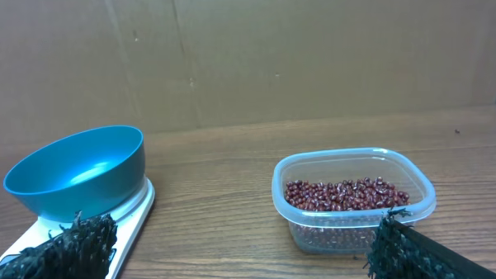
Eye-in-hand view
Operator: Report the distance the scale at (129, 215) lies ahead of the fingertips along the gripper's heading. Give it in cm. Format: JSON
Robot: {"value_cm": 20.3}
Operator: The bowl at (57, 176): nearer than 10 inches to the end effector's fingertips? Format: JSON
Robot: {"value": false}
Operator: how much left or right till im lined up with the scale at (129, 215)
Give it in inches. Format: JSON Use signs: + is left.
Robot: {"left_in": 6.2}
